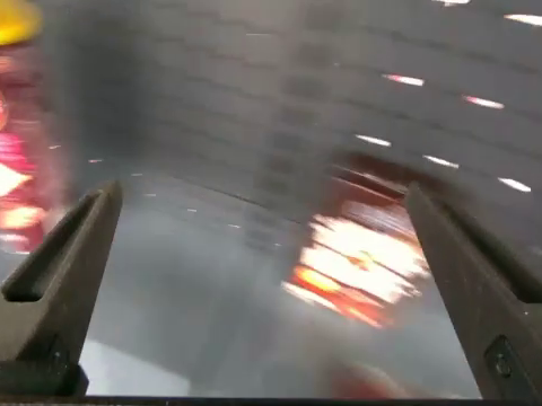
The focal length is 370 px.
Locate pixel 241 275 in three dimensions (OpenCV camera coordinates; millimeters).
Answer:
(-32, 77, 391)

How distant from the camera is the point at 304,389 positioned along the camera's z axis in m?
0.325

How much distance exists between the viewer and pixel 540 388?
2.76 inches

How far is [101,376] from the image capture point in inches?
11.24

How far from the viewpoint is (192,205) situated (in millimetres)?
430

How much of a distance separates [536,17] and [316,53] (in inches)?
5.77

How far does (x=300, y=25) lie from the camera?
0.284 metres

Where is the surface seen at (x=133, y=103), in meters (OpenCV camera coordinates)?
(-0.135, -0.098, 0.354)

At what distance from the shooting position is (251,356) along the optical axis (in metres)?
0.328

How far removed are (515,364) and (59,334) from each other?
9.2cm

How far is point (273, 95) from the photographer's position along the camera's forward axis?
1.071 ft

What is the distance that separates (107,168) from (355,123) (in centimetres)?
27.7

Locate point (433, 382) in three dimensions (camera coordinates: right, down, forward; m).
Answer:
(0.147, 0.165, 0.351)

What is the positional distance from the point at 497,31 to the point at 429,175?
129mm

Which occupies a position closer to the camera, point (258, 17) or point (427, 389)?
point (258, 17)

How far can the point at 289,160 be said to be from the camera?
0.371 metres

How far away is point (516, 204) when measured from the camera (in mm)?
368

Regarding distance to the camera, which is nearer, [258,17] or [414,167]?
[258,17]

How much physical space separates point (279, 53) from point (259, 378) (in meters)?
0.272

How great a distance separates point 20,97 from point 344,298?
1.154 feet

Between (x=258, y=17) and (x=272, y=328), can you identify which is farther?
(x=272, y=328)
